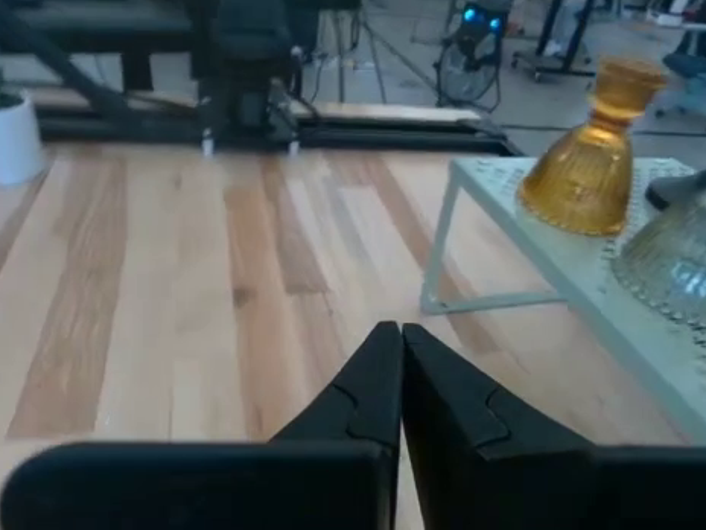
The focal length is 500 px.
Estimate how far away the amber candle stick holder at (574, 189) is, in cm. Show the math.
Actual size ~ 9.5 cm
Edge pixels: (565, 229), (615, 58)
Size in the image = sqrt((615 - 565)**2 + (229 - 58)**2) = 178 px
Distance from the camera = focal length * actual size / size in the image = 500 * 9.5 / 178 = 26.7 cm
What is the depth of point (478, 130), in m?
0.740
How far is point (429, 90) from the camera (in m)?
3.531
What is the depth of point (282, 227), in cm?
48.7
